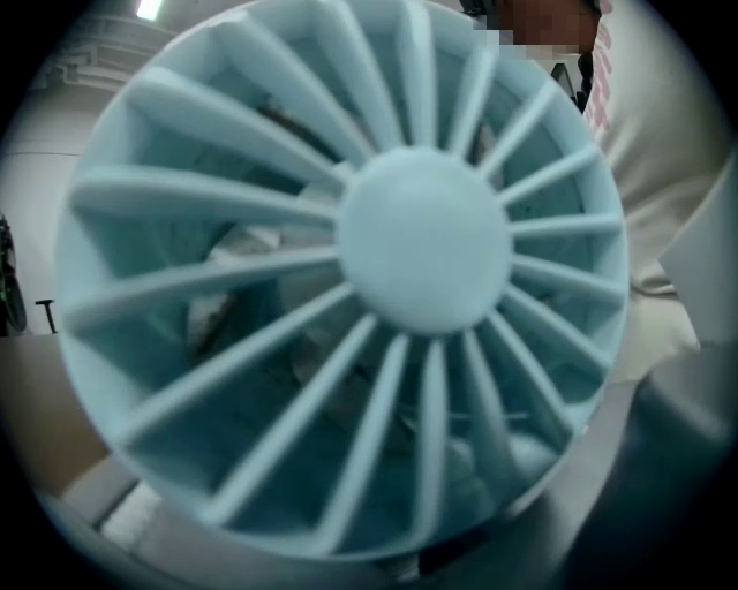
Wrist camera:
How much distance separates the camera from the spot at pixel (305,447)? Roughly is fine. Say it as you would aloud.
Answer:
twelve centimetres
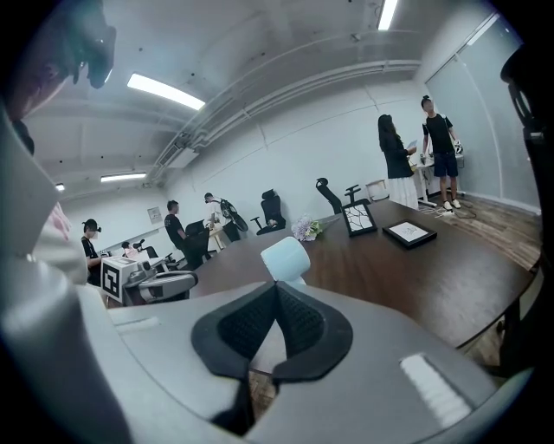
How much distance separates the camera from the spot at pixel (173,214)? Roughly is fine. Say it as you would aloud.
Answer:
two hundred fifteen centimetres
